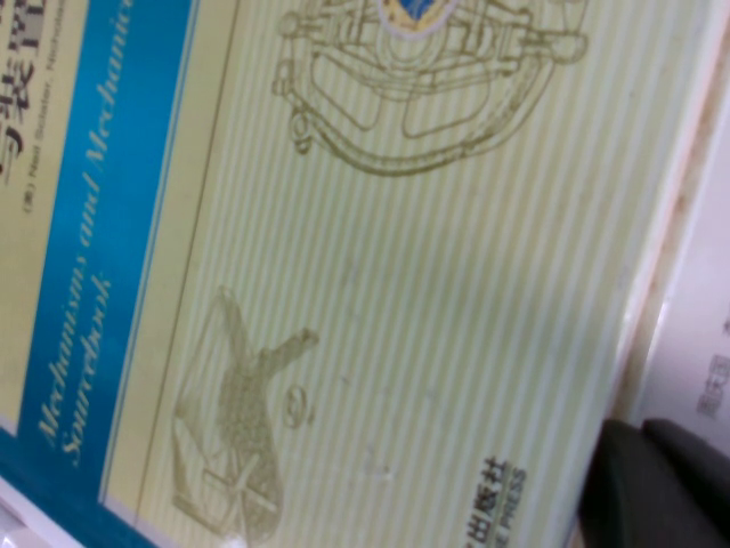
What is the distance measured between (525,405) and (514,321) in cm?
1.5

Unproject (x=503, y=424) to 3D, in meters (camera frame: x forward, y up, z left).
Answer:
(0.122, -0.025, -0.026)

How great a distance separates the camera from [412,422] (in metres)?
0.133

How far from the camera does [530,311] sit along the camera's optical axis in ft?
0.395

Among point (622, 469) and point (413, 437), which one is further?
point (413, 437)

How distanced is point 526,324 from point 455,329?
0.014 metres

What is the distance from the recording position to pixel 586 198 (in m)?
0.116

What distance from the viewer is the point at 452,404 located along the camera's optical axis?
0.421 ft

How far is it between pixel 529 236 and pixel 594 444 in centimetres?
3.6

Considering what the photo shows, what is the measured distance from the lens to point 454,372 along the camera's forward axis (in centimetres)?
12.8

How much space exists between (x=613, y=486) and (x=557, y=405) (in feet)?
0.069

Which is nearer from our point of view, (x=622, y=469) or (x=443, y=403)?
(x=622, y=469)

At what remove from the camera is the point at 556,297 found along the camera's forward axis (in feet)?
0.387

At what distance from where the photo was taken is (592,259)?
115 millimetres

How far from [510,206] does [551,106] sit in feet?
0.060

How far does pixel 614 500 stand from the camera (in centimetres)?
9.7

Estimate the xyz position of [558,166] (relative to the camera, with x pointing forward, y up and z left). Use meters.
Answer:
(0.118, 0.020, -0.035)

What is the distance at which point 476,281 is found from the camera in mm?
126

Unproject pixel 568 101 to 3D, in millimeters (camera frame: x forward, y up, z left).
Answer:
(118, 31, -36)
